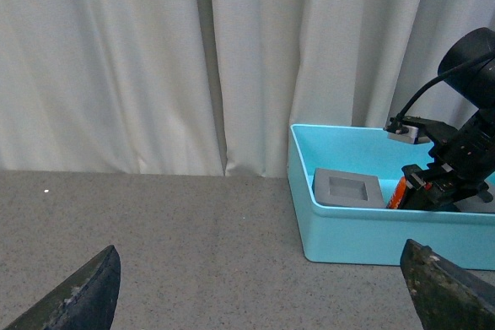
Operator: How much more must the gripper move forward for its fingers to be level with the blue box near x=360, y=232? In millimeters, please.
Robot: Around 256mm
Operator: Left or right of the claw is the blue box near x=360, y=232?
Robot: Right
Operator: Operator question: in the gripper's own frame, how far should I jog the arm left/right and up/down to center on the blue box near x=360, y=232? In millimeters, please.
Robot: Right 158mm, down 185mm
